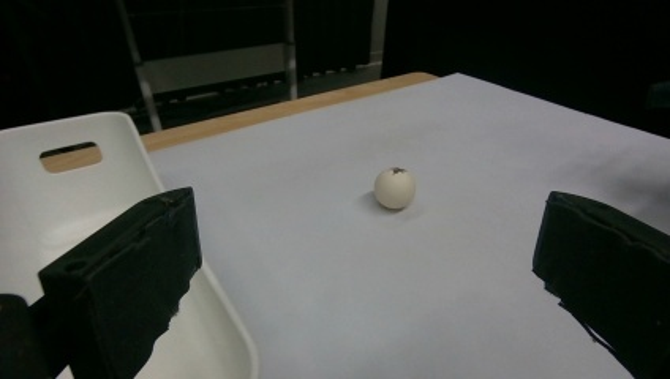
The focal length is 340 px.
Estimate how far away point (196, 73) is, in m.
1.653
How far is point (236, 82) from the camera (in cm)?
182.6
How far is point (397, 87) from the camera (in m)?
0.672
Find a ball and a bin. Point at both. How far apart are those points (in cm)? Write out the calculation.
Ball: at (395, 188), depth ≈ 31.8 cm
Bin: at (48, 196), depth ≈ 27.9 cm
Difference in the image plane ≈ 29.2 cm
Depth difference = 31.8 - 27.9 = 3.9 cm
Total distance = √(difference in the image plane² + depth difference²) = √(29.2² + 3.9²) = 29.5 cm
